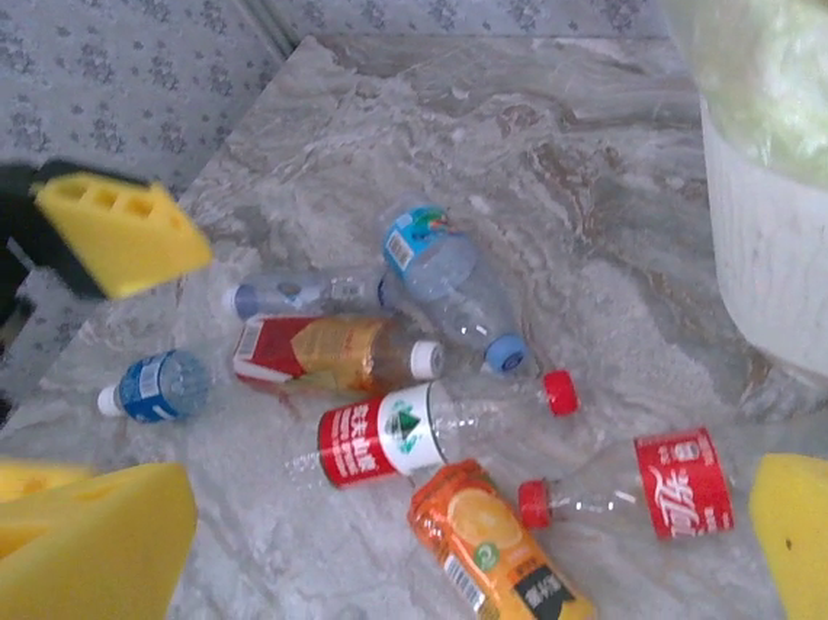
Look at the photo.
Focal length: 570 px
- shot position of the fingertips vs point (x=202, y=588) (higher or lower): Higher.
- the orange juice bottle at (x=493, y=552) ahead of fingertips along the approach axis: 16.8 cm.
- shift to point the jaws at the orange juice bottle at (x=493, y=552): Right 1.6 cm, down 22.8 cm.
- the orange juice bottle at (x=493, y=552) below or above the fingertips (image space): Below.
